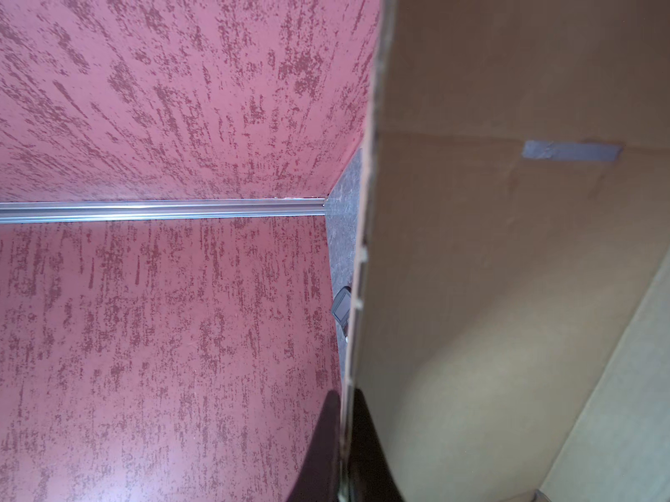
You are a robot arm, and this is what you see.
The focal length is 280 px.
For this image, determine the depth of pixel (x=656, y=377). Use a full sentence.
By my estimate, pixel (x=656, y=377) is 5in from the camera.
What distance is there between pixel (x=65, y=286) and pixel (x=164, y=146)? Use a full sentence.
The Euclidean distance from pixel (x=65, y=286) to pixel (x=164, y=146) measures 16in.
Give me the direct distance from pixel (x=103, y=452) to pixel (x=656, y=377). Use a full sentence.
Going straight from pixel (x=103, y=452) to pixel (x=656, y=377) covers 33in.
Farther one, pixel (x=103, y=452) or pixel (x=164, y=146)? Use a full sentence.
Of pixel (x=103, y=452) and pixel (x=164, y=146), the more remote from the camera is pixel (x=103, y=452).
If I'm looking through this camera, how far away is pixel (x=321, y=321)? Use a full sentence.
In this image, the depth of pixel (x=321, y=321) is roughly 29in.
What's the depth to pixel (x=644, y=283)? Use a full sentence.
From the viewpoint of this photo, pixel (x=644, y=283) is 5in away.
